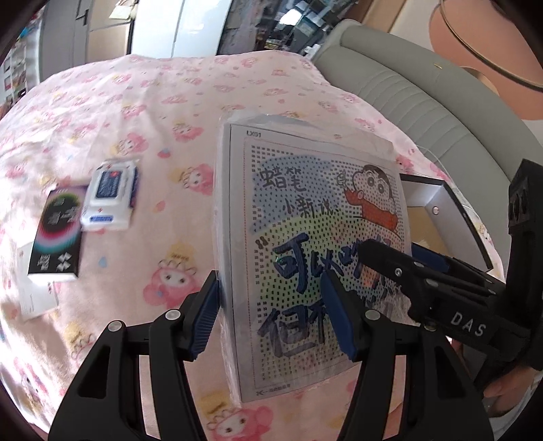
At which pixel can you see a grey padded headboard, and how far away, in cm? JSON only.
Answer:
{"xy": [407, 91], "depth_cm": 56.7}

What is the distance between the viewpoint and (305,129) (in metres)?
0.138

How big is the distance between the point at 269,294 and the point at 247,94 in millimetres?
752

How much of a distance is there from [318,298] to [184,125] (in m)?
0.525

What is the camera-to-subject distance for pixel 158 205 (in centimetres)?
31.7

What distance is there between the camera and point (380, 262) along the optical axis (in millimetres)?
116

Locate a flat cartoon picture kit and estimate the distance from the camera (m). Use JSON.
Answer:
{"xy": [305, 210], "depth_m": 0.124}

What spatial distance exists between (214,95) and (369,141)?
65.7cm

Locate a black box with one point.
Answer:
[57,233]

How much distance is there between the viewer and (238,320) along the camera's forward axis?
0.311ft

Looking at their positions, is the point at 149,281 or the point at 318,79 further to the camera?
the point at 318,79

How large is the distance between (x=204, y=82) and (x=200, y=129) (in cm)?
39.3

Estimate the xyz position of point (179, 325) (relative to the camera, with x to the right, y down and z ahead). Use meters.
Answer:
(-0.035, 0.040, 0.067)

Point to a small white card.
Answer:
(34, 291)

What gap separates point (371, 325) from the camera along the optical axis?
0.064 metres

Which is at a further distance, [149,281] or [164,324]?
[149,281]

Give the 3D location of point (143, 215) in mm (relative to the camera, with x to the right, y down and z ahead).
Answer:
(-206, -9, 295)

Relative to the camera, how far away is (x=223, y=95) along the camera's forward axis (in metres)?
0.631

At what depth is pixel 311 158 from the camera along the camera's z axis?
13.4 centimetres

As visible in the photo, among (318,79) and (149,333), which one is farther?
(318,79)

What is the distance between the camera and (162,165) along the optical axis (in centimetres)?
37.0
